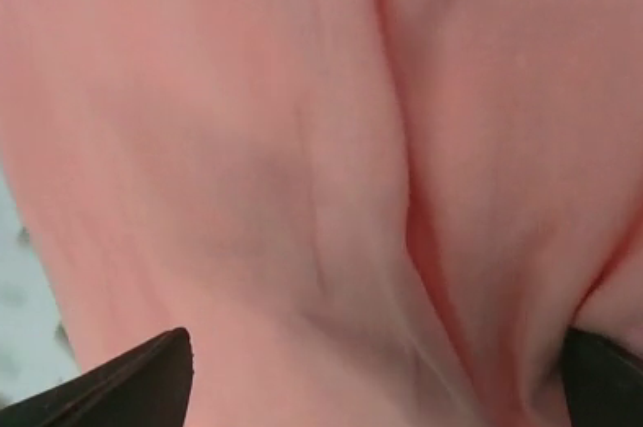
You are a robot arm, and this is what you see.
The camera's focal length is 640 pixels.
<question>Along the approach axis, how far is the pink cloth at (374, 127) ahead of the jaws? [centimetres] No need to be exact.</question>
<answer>3 cm</answer>
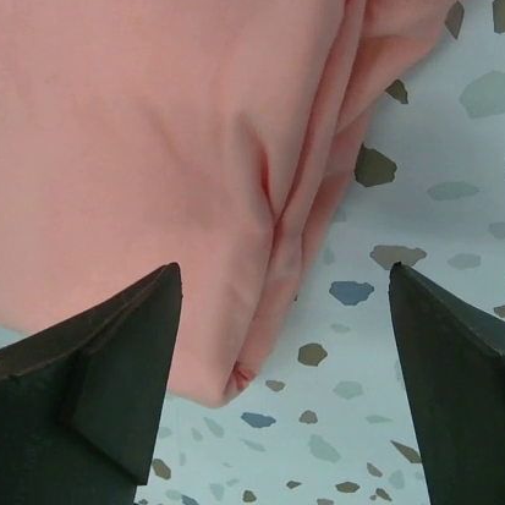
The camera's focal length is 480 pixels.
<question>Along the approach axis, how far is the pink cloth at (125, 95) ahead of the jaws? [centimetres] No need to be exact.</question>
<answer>6 cm</answer>
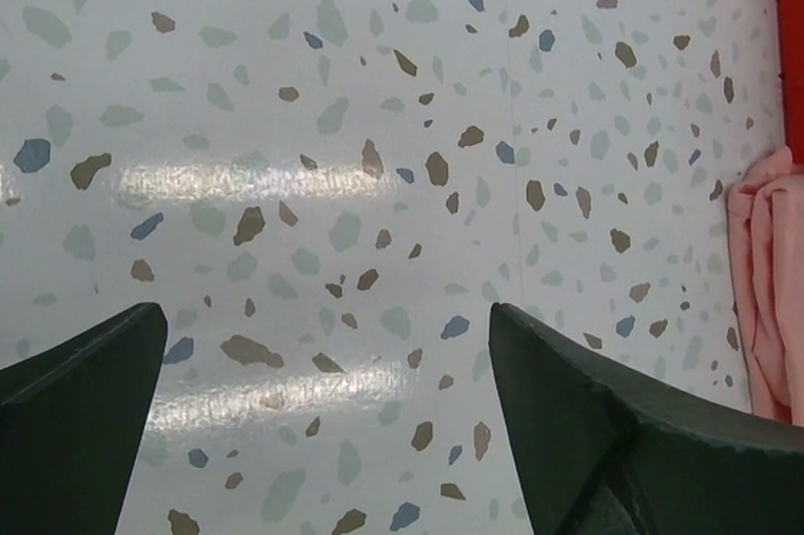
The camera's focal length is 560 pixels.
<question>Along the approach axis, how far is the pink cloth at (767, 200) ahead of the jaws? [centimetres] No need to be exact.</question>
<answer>19 cm</answer>
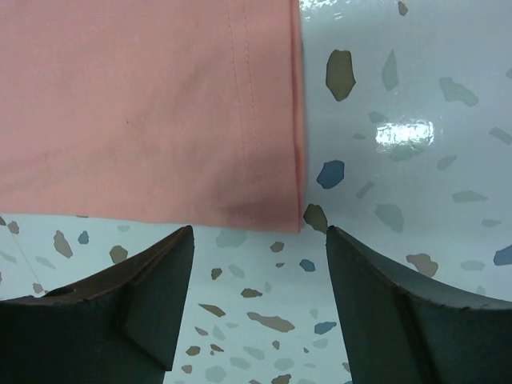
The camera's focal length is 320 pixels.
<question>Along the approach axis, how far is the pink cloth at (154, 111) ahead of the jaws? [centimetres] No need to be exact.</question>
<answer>5 cm</answer>
